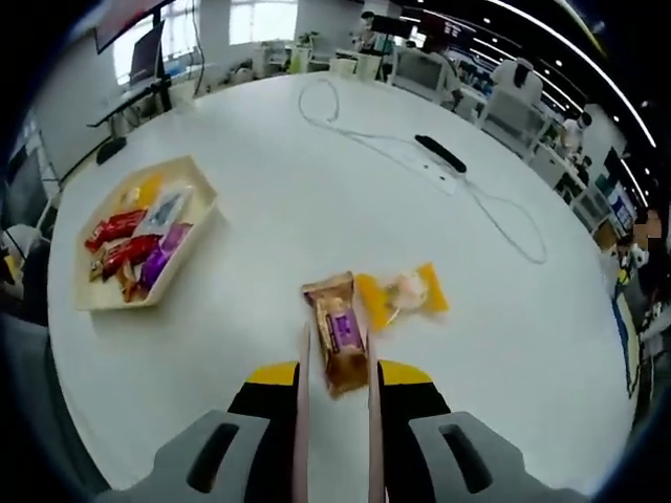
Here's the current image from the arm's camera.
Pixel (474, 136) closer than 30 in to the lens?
yes
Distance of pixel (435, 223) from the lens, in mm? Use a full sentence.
The distance between the lens and pixel (435, 223) is 240 mm.
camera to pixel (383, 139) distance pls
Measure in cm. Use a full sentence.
The z-distance from the camera to pixel (383, 139) is 33.9 cm.
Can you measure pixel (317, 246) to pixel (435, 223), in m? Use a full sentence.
Pixel (317, 246) and pixel (435, 223) are 0.142 m apart.
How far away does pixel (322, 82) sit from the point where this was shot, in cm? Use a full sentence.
In camera coordinates, pixel (322, 82) has a depth of 56.8 cm.
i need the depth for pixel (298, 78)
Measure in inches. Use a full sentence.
From the viewpoint of this photo, pixel (298, 78) is 23.3 in away.
